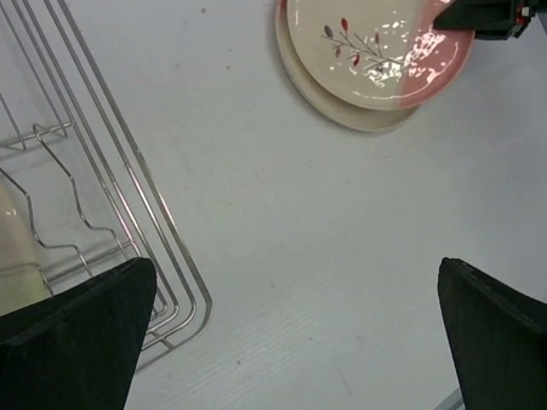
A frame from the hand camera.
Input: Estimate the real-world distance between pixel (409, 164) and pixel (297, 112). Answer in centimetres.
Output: 14.9 cm
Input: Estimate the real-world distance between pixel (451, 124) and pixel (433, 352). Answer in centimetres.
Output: 28.1 cm
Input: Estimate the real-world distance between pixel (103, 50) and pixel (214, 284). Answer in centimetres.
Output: 23.3 cm
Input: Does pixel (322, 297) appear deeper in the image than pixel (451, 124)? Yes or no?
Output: no
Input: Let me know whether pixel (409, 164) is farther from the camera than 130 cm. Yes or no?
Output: no
